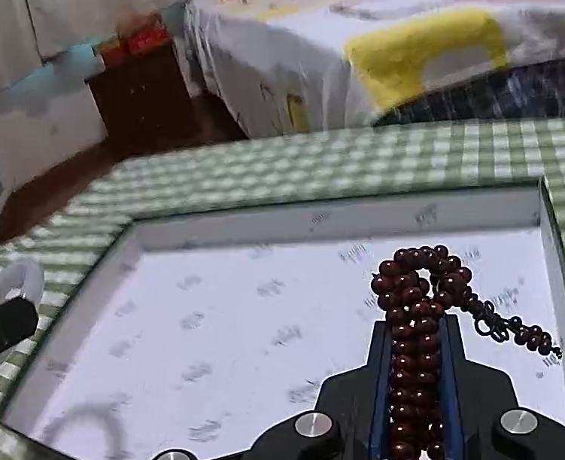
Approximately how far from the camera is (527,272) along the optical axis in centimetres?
23.8

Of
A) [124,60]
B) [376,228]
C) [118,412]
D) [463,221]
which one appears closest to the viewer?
[118,412]

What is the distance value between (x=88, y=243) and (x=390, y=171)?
32.3cm

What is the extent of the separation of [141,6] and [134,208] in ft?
6.687

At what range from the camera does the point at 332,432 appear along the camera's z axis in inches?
2.83

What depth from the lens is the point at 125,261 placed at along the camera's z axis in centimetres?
38.0

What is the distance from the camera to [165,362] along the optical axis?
11.21 inches

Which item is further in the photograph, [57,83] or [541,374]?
[57,83]

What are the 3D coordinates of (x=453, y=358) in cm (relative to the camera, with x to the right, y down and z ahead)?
(3.5, 2.7, 8.9)

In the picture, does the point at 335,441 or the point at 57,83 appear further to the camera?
the point at 57,83

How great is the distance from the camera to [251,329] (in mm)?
282

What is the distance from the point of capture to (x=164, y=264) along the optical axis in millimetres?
377

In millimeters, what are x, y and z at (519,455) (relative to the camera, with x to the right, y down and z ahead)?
(35, 37, 60)

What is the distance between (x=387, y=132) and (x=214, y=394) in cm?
34.8

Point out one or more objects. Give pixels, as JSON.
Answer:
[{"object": "bead bracelet", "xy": [420, 318]}]

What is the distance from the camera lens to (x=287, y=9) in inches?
35.02

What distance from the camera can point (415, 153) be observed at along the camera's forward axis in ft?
1.395

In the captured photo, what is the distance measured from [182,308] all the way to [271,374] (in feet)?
0.337
